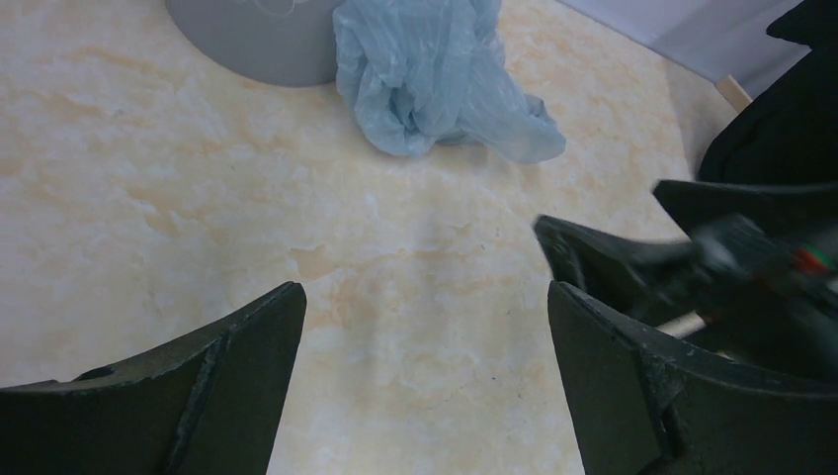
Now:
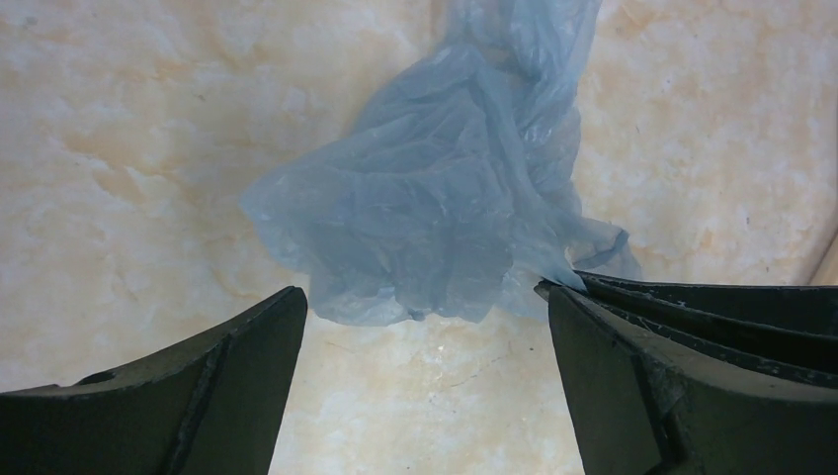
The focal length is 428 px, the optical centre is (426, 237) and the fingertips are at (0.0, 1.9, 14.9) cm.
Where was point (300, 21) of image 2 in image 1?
[307, 124]
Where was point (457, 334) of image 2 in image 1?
[429, 362]
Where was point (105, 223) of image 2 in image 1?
[146, 251]
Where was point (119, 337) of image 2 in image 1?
[141, 347]
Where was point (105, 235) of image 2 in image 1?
[144, 260]
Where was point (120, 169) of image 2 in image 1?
[165, 213]
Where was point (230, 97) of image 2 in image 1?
[254, 168]
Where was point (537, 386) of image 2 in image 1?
[502, 413]
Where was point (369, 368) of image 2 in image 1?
[354, 387]
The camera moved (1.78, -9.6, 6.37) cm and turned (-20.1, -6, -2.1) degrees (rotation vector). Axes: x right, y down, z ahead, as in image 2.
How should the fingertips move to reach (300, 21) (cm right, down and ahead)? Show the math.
Match in image 1: (307, 124)
Lens distortion: small
With the camera's turn undone = (307, 124) rotated by (20.1, 6, 2.1) degrees = (346, -60)
Shift in y = -60 − 21 = -81 px
Pixels from centre = -60 − 237 = -297 px
Depth = (focal length × move down − pixels from centre × move ahead) / shift = (428 × (-9.6) − (-297) × 6.37) / (-81) = (-4108.8 − (-1891.89)) / (-81) = -2216.91 / (-81) = 27.4 cm
Right of the camera ≈ -8.1 cm
Down from the camera ≈ -14.0 cm
Offset = (right, down, depth) − fingertips = (-8.1, -14.0, 27.4) − (0.0, 1.9, 14.9) = (-8.1, -15.9, 12.5) cm
If I closed now, would that point be between the fingertips? no
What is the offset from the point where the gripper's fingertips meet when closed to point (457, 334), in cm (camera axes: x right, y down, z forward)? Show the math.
Match in image 1: (429, 362)
Lens distortion: small
With the camera's turn undone = (429, 362) rotated by (20.1, 6, 2.1) degrees = (472, 209)
Shift in y = 209 − 334 = -125 px
Pixels from centre = 209 − 237 = -28 px
Depth = (focal length × move down − pixels from centre × move ahead) / shift = (428 × (-9.6) − (-28) × 6.37) / (-125) = (-4108.8 − (-178.36)) / (-125) = -3930.44 / (-125) = 31.4 cm
Right of the camera = (x − centre x) × depth / focal length = (457 − 426) × 31.4 / 428 = 2.3 cm
Down from the camera = (y − centre y) × depth / focal length = (334 − 237) × 31.4 / 428 = 7.1 cm
Offset = (right, down, depth) − fingertips = (2.3, 7.1, 31.4) − (0.0, 1.9, 14.9) = (2.3, 5.2, 16.5) cm
If I closed now, would that point be between the fingertips? no
